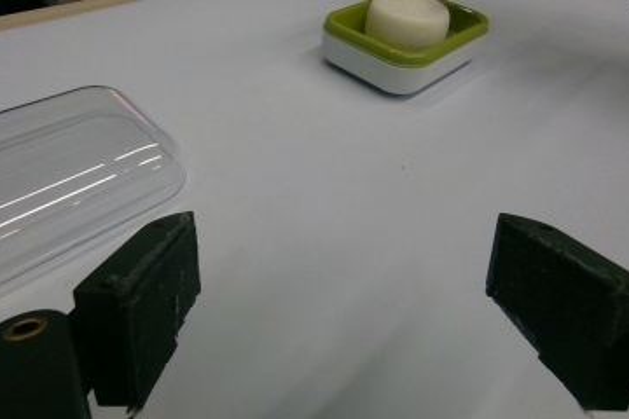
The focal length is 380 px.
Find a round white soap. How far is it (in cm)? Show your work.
Position in the image: (407, 23)
Endpoints: (366, 25), (448, 25)
Size in the image = 448 - 366 = 82 px
Physical size: about 6.3 cm
Depth = focal length * physical size / size in the image = 380 * 6.3 / 82 = 29.2 cm
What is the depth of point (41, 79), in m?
0.27
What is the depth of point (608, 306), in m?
0.07
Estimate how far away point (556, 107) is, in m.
0.31
